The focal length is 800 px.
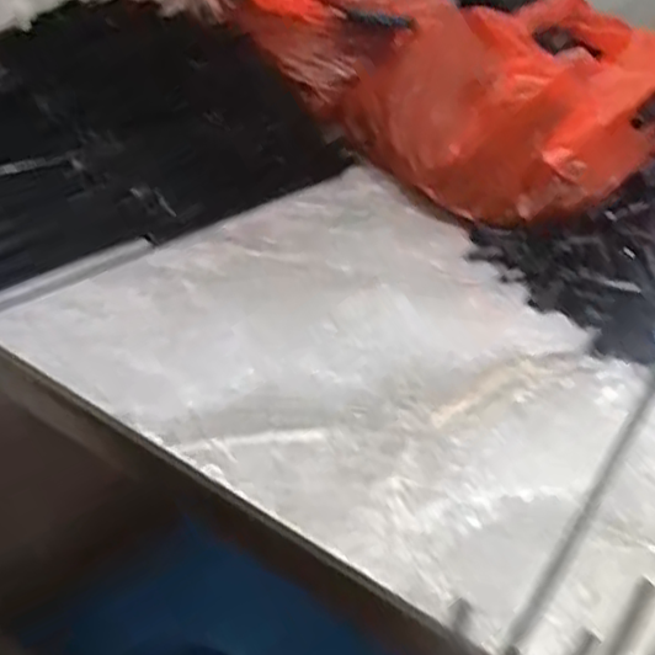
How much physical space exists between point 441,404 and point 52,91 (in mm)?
434

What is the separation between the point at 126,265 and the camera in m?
0.64

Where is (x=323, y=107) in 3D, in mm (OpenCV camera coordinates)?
(-5, -240, 869)

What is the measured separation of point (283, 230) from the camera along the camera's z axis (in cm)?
70.6

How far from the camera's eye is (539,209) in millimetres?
695

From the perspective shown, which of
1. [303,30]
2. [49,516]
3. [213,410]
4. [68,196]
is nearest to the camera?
[213,410]

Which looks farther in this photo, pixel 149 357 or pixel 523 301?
pixel 523 301

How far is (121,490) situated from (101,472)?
0.04 m

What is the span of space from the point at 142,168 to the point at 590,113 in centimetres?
38.1

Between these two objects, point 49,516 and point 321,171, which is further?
point 49,516

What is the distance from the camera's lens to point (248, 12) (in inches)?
32.29

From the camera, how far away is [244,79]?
0.77 meters

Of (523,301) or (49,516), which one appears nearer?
(523,301)

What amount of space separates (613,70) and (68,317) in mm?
474

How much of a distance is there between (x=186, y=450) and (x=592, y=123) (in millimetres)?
434

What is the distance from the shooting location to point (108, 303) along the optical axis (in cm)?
59.7

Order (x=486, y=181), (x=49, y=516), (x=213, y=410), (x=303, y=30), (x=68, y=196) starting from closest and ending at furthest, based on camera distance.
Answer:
(x=213, y=410) < (x=68, y=196) < (x=486, y=181) < (x=303, y=30) < (x=49, y=516)

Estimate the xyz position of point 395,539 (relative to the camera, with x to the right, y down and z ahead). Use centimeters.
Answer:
(3.9, 12.0, 45.5)

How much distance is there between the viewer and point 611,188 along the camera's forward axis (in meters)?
0.71

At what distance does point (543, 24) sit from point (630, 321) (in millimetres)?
431

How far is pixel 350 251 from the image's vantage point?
685mm

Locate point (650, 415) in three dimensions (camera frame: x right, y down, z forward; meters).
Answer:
(0.224, 0.061, 0.547)

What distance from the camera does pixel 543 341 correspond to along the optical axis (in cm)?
60.6
